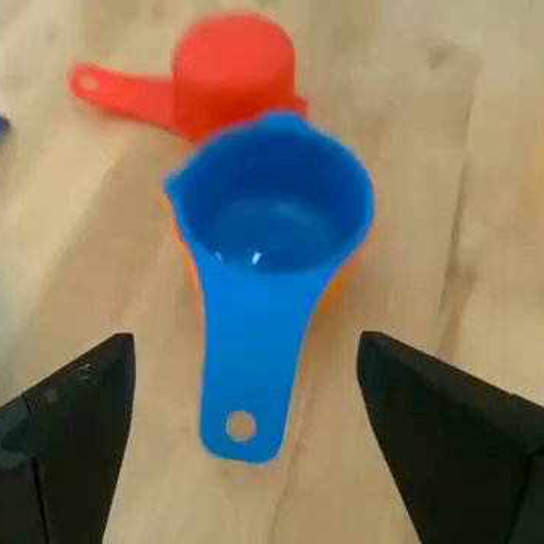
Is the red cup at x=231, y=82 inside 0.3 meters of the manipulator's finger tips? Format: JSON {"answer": true}
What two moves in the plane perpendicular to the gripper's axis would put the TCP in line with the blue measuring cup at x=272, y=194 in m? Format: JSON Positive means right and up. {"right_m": 0.025, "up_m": 0.011}
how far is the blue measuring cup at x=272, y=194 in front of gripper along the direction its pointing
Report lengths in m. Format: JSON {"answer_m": 0.147}
